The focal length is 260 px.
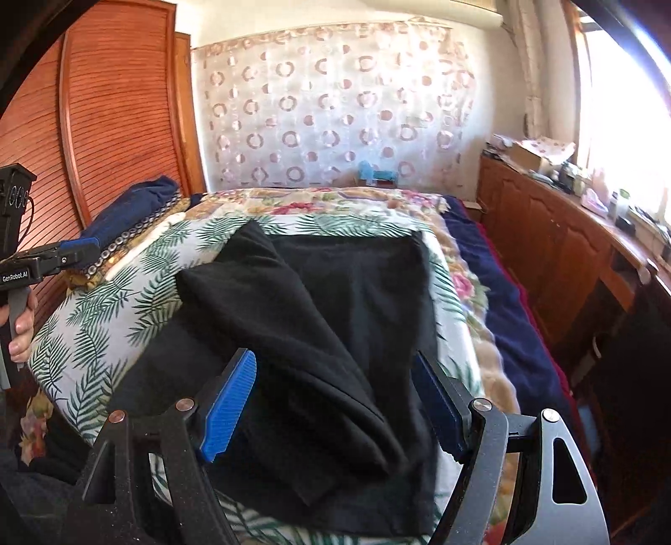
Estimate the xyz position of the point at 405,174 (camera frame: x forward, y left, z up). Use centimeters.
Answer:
(192.1, -59.8, 93.1)

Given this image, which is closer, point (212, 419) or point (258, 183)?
point (212, 419)

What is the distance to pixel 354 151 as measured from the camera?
6.221 ft

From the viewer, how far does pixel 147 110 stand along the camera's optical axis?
79.8 centimetres

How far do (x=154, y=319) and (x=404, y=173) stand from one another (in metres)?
2.08

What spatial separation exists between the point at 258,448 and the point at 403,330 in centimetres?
13.7

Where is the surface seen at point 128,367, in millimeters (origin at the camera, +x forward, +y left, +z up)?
(196, 202, -78)

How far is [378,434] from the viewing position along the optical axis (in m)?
0.12

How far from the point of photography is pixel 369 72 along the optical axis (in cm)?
147.5

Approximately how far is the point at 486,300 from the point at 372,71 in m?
1.87

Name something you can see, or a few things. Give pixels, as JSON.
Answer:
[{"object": "black garment", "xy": [319, 319]}]

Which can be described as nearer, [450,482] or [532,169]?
[450,482]

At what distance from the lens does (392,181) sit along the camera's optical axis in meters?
1.82

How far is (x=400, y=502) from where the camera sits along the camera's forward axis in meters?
0.11

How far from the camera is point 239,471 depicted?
124 millimetres

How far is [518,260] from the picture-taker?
1324 mm

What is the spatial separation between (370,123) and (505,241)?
132.9 centimetres

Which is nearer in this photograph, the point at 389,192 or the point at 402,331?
the point at 402,331
